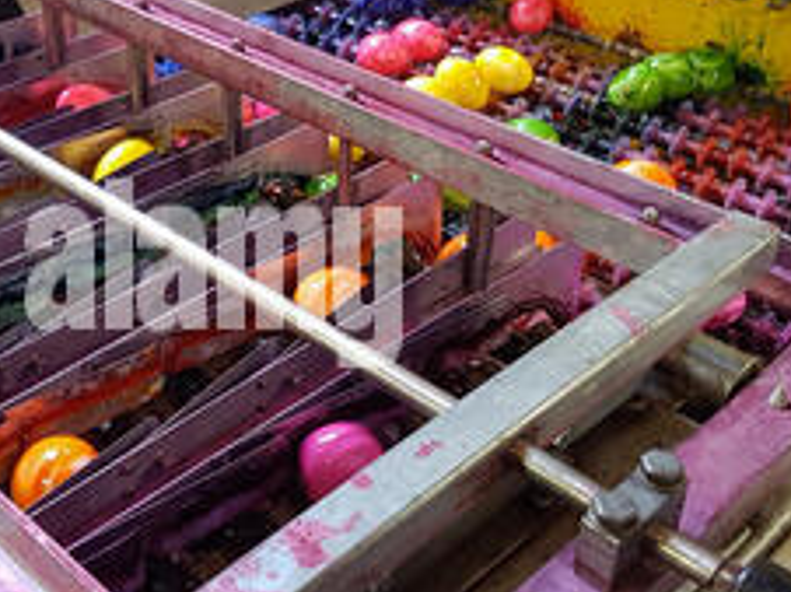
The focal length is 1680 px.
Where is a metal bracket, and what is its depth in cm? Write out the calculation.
Location: (628, 520)
Opposite edges: (586, 579), (677, 457)
Size in pixels = √((677 − 586)² + (579 − 457)²) = 152 px
Actual size ≈ 7.4 cm
Depth = focal length × actual size / size in pixels = 1680 × 7.4 / 152 = 81.8 cm
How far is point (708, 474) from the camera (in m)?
0.908
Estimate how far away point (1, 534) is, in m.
0.869
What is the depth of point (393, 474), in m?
0.812
